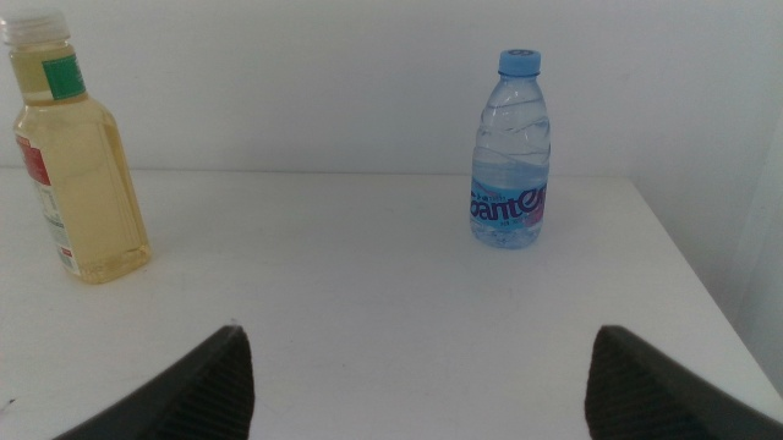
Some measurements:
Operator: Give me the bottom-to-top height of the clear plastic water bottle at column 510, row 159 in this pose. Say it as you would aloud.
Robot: Sixteen centimetres.
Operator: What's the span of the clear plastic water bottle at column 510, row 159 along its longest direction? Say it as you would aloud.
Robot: Sixteen centimetres.
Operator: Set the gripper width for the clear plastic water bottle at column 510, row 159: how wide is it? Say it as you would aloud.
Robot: Six centimetres.
